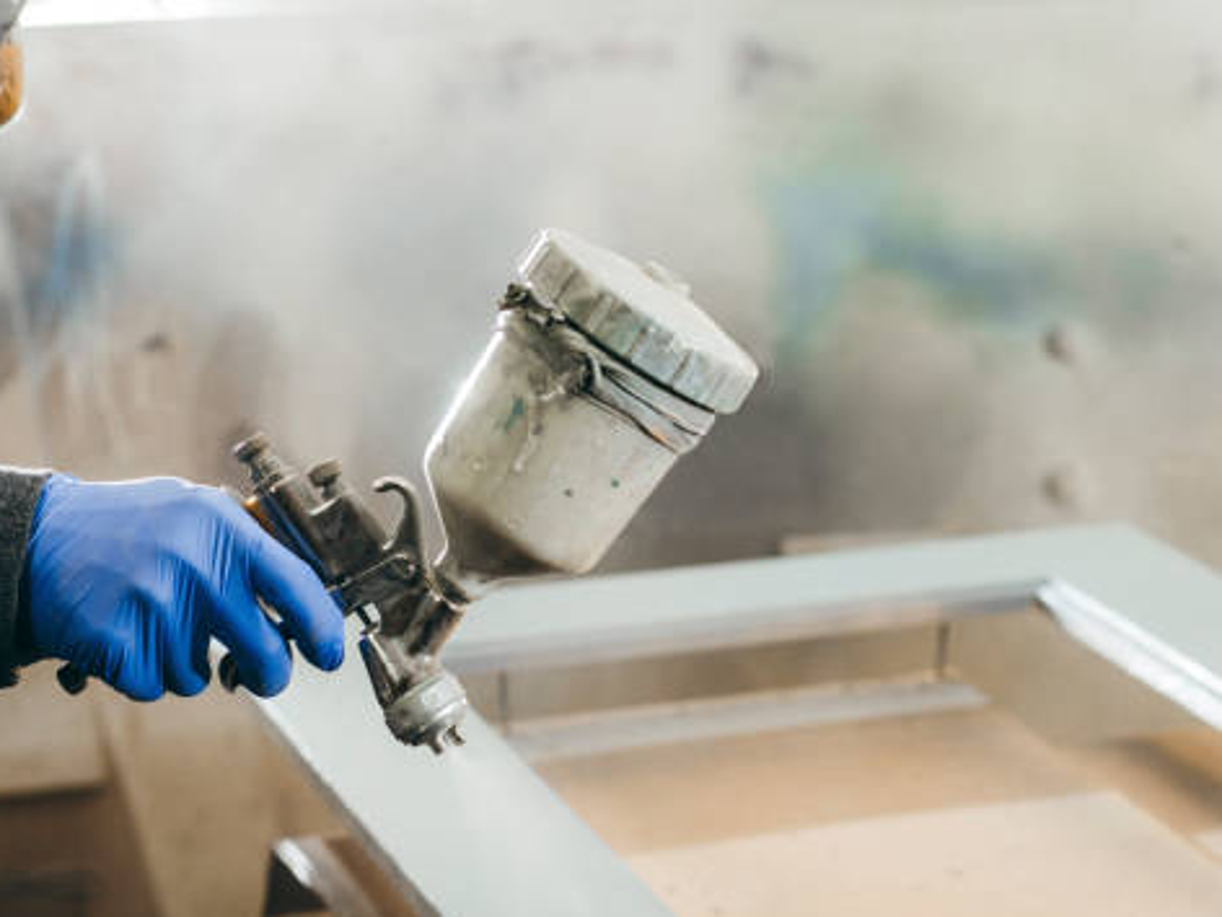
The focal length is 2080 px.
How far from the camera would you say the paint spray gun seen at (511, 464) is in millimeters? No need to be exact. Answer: 809
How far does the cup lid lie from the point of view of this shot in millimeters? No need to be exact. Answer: 790
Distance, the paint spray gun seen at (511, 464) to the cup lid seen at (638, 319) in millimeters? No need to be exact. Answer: 75
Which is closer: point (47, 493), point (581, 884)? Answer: point (47, 493)
